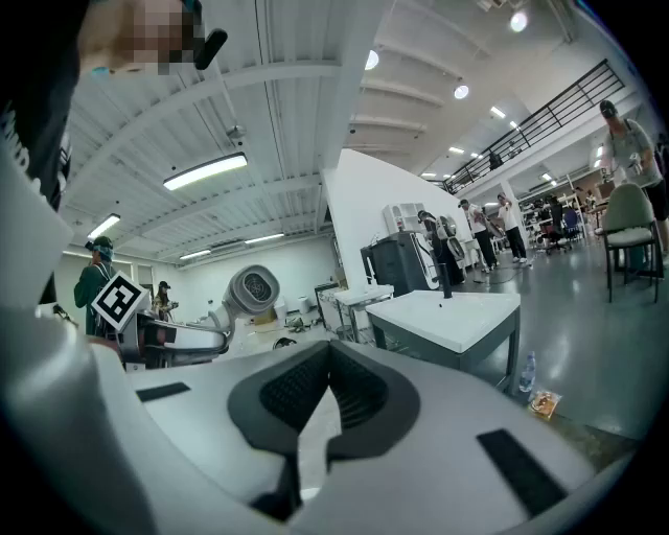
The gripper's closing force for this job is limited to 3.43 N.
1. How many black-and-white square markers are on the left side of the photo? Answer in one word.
One
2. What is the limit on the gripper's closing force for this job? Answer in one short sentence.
The gripper's closing force is limited to 3.43 N.
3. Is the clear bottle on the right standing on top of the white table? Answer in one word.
No
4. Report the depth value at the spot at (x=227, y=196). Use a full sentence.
The photo places the spot at (x=227, y=196) at a depth of 2.37m.
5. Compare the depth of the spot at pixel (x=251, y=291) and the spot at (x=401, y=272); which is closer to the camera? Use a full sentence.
In the depth comparison of the spot at pixel (x=251, y=291) and the spot at (x=401, y=272), the closer one is the spot at pixel (x=251, y=291).
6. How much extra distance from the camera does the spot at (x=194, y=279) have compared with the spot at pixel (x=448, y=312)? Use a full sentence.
How much farther the spot at (x=194, y=279) is than the spot at pixel (x=448, y=312) from the camera: 3.94m.
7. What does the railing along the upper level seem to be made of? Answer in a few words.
Dark painted metal
